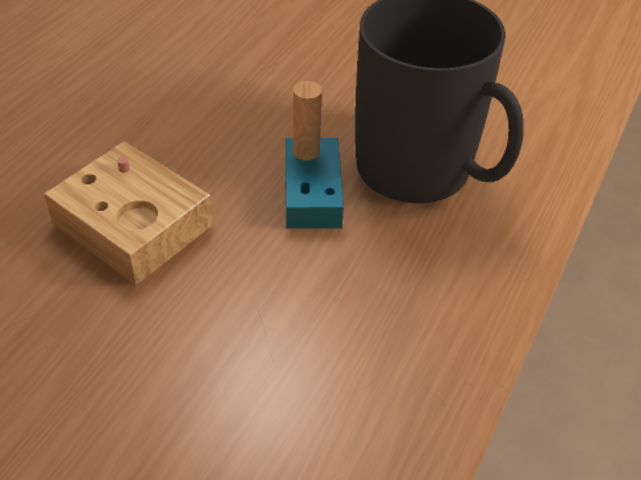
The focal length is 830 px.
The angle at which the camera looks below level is 47 deg.
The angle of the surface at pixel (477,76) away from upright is 0 deg.
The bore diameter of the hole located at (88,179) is 1.1 centimetres.
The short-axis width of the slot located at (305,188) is 0.7 centimetres.
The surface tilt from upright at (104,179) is 90 deg.
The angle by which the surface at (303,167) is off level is 0 deg.
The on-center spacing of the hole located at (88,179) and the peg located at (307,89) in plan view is 16.3 centimetres.
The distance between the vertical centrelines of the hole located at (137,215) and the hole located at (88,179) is 5.4 centimetres.
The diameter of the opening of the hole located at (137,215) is 2.9 centimetres.
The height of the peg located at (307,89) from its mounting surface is 5.8 centimetres.
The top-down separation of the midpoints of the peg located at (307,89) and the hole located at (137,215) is 14.2 centimetres.
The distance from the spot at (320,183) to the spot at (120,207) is 14.5 centimetres.
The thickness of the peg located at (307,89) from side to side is 2.1 centimetres.
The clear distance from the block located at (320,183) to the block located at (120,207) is 5.4 centimetres.
